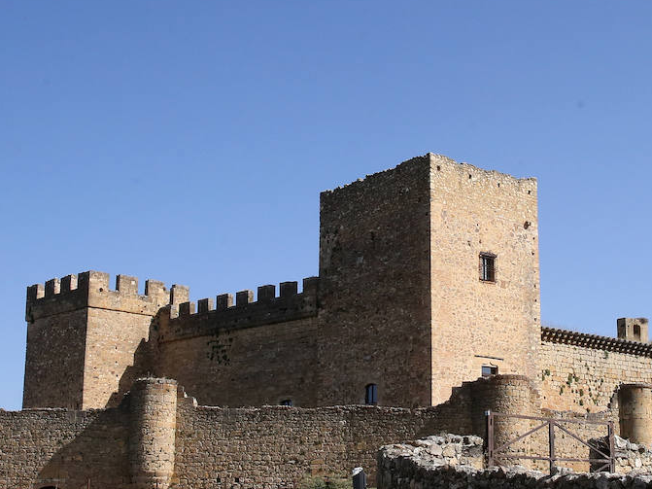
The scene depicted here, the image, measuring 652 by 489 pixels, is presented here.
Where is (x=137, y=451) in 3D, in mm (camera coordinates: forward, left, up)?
(28487, 4779, -5252)

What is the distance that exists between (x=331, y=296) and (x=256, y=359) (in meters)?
4.06

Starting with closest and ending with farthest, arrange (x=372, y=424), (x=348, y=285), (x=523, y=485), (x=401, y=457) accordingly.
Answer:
(x=523, y=485), (x=401, y=457), (x=372, y=424), (x=348, y=285)

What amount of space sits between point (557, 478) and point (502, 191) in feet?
66.9

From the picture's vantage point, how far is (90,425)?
29.5 m

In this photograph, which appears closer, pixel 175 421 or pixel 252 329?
pixel 175 421

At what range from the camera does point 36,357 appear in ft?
134

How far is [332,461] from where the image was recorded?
27.2 meters

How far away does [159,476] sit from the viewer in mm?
28349

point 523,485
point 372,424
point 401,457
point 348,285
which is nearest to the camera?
point 523,485

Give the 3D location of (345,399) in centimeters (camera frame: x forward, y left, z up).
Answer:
(3233, -56, -445)

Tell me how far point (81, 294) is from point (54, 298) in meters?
1.63

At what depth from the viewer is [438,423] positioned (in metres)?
26.3

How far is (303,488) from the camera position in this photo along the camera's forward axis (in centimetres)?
2725

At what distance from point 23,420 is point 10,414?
45cm

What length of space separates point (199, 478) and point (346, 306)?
721 cm

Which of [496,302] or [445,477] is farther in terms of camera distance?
[496,302]

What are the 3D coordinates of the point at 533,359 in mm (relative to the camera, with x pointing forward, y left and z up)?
(32172, -5957, -3289)

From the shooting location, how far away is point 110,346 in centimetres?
3942

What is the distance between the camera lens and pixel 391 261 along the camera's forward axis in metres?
31.6

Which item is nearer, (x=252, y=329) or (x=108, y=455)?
(x=108, y=455)

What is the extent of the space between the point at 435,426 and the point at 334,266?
27.4ft

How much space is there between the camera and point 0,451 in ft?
97.7
